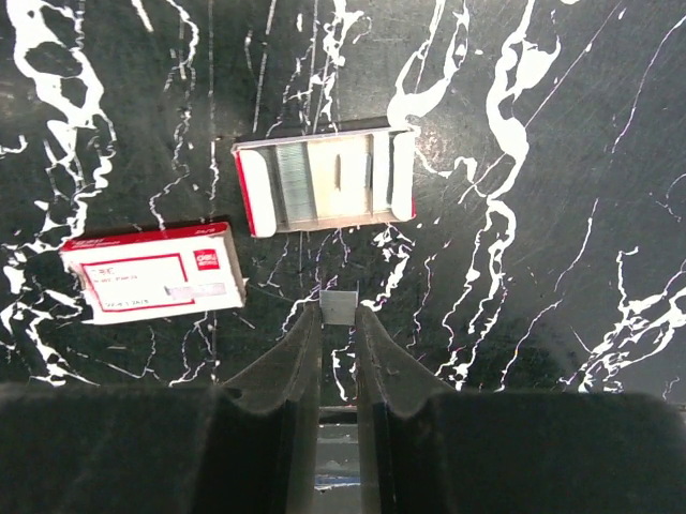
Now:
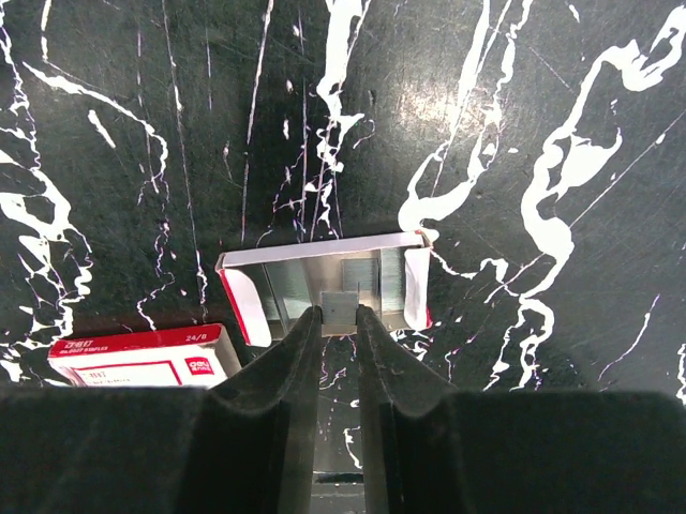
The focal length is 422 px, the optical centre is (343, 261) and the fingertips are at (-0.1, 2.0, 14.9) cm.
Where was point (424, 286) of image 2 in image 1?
[410, 179]
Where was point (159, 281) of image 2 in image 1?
[174, 173]
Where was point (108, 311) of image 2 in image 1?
[122, 207]
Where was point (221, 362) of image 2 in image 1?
[228, 254]
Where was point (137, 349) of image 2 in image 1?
[148, 241]
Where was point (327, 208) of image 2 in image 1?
[329, 101]
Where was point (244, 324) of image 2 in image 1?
[252, 214]
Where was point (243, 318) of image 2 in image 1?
[252, 204]
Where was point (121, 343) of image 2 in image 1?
[132, 239]
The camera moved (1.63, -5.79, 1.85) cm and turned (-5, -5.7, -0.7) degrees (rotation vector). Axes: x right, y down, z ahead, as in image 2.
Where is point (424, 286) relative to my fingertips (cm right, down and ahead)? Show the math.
Same point in image 1: (410, 179)
Lens distortion: small
Corrected for the turn = (410, 179) rotated by (5, 5.7, 0.7) degrees = (457, 139)
Shift in y = 139 - 286 = -147 px
Pixels from centre = 139 - 261 = -122 px
Depth = (focal length * move down - pixels from centre * move ahead) / shift = (422 * (-5.79) - (-122) * 1.85) / (-147) = (-2443.38 - (-225.7)) / (-147) = -2217.68 / (-147) = 15.1 cm
Right of the camera = (x - centre x) * depth / focal length = (424 - 343) * 15.1 / 422 = 2.9 cm
Down from the camera = (y - centre y) * depth / focal length = (286 - 261) * 15.1 / 422 = 0.9 cm
From the fingertips = (right, down, depth) - fingertips = (2.9, 0.9, 15.1) - (-0.1, 2.0, 14.9) = (3.0, -1.1, 0.2) cm
If I closed now, would that point be between the fingertips? maybe
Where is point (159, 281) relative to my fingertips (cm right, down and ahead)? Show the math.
Same point in image 1: (174, 173)
Lens distortion: small
Corrected for the turn = (174, 173) rotated by (5, 5.7, 0.7) degrees = (219, 136)
Shift in y = 136 - 281 = -145 px
Pixels from centre = 136 - 261 = -125 px
Depth = (focal length * move down - pixels from centre * move ahead) / shift = (422 * (-5.79) - (-125) * 1.85) / (-145) = (-2443.38 - (-231.25)) / (-145) = -2212.13 / (-145) = 15.3 cm
Right of the camera = (x - centre x) * depth / focal length = (159 - 343) * 15.3 / 422 = -6.7 cm
Down from the camera = (y - centre y) * depth / focal length = (281 - 261) * 15.3 / 422 = 0.7 cm
From the fingertips = (right, down, depth) - fingertips = (-6.7, 0.7, 15.3) - (-0.1, 2.0, 14.9) = (-6.6, -1.3, 0.4) cm
If I closed now, would that point be between the fingertips? no
